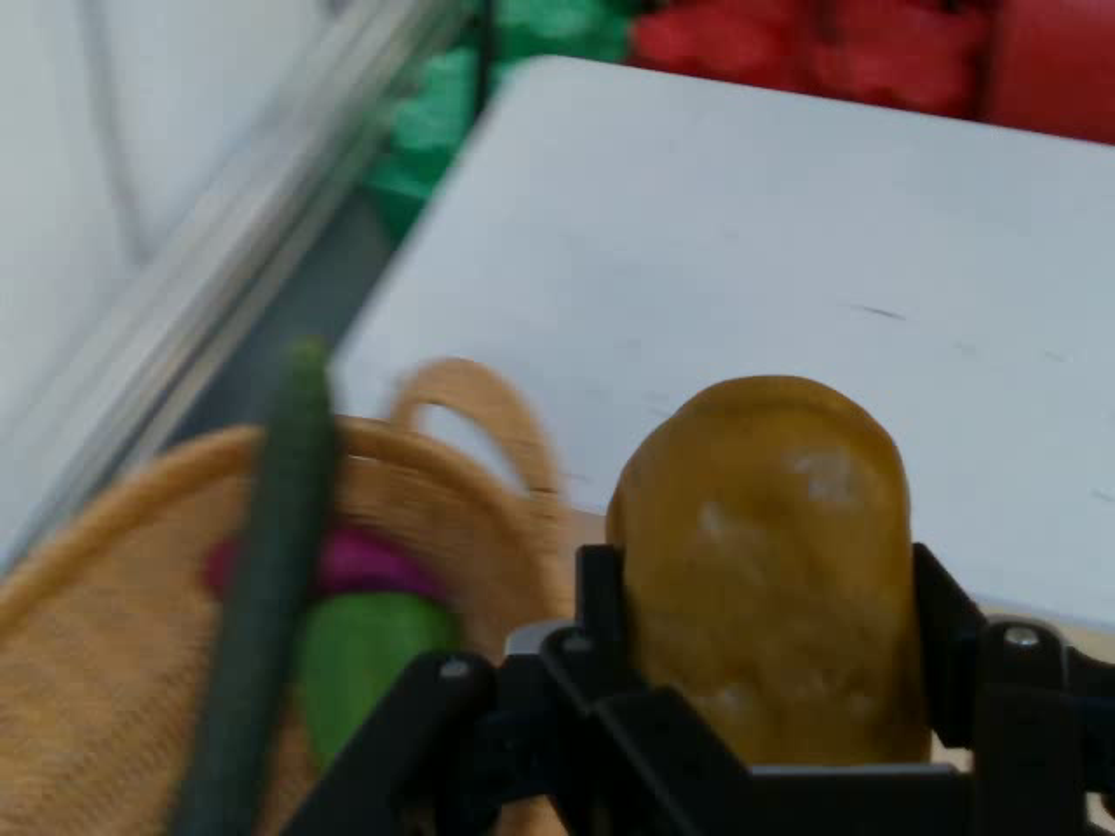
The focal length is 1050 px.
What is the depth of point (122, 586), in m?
0.500
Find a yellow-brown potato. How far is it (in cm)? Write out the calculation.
Pixel: (760, 509)
Edge pixels: (626, 586), (911, 562)
Apparent span = √((911 - 626)² + (586 - 562)²) = 286 px
Actual span ≈ 4.3 cm
Depth = focal length · actual span / apparent span = 1050 · 4.3 / 286 = 15.8 cm
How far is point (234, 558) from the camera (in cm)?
45.0
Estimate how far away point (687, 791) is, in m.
0.100
